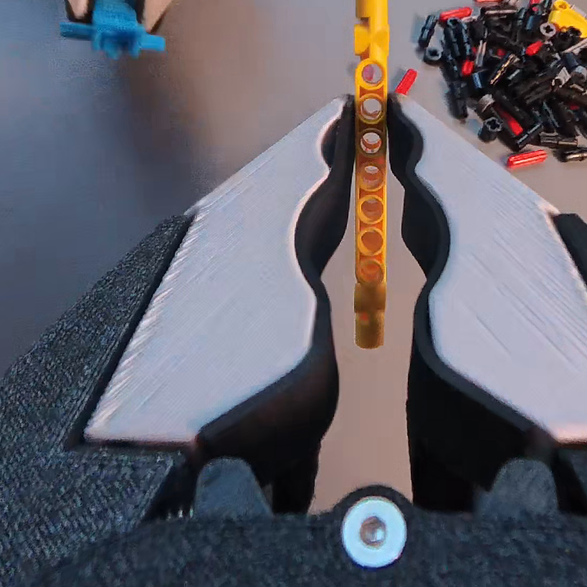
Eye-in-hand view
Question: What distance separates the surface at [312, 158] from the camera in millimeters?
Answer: about 106 mm

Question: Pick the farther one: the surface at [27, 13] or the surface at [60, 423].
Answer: the surface at [27, 13]

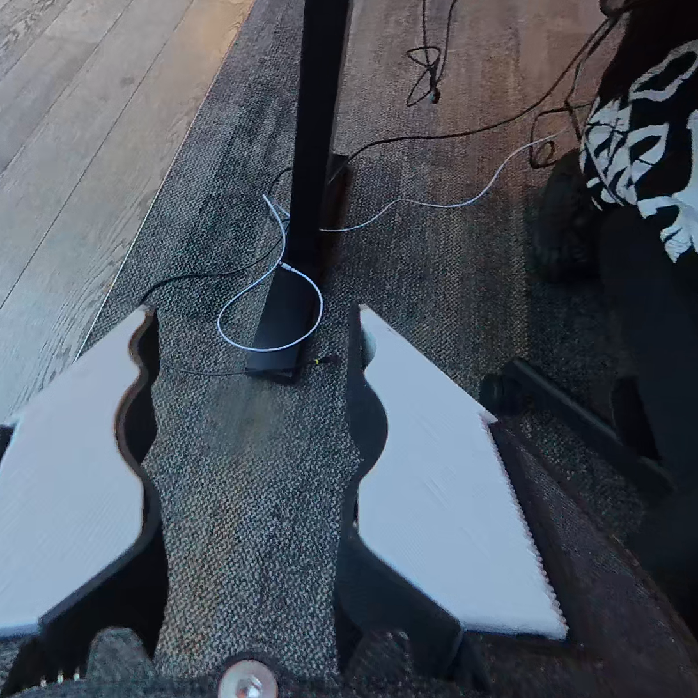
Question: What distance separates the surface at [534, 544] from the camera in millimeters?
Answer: about 76 mm

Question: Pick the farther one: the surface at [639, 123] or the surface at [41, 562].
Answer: the surface at [639, 123]

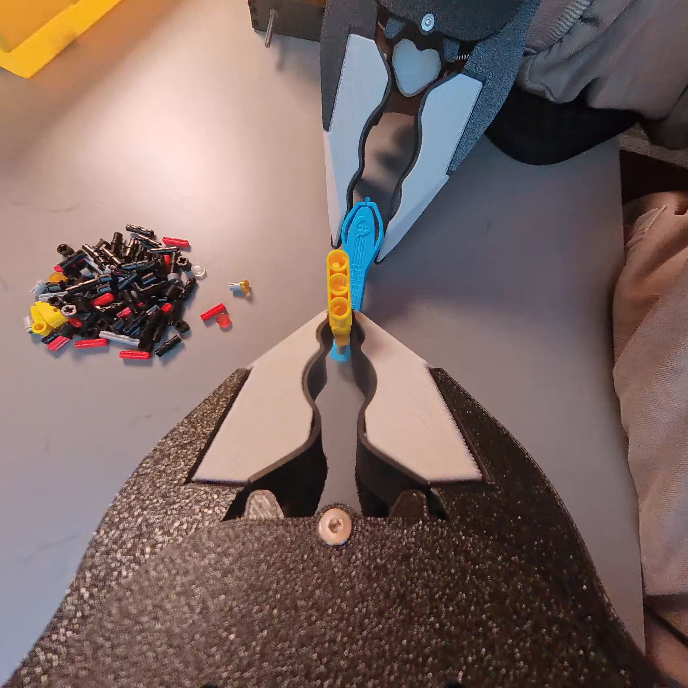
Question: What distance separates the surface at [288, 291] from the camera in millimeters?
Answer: about 197 mm

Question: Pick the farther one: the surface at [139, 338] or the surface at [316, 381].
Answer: the surface at [139, 338]

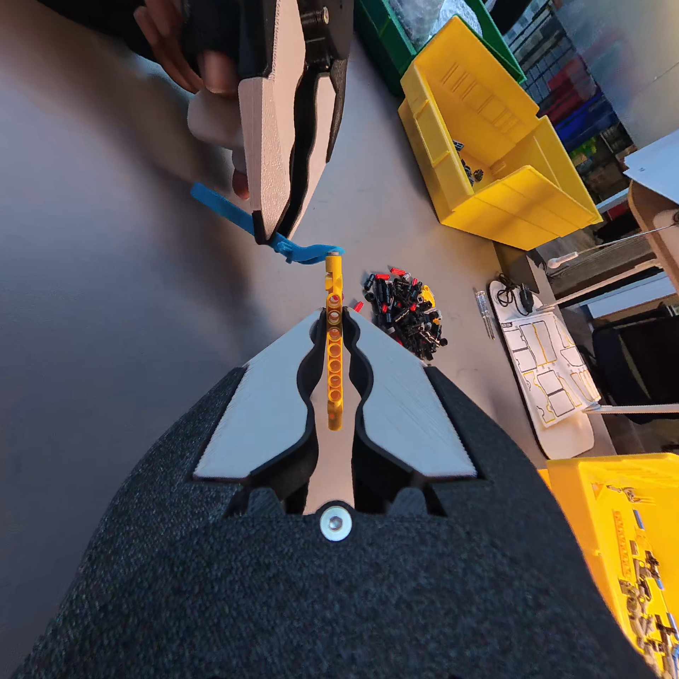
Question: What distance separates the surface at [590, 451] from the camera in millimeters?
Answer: about 377 mm

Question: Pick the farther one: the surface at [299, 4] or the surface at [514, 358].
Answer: the surface at [514, 358]

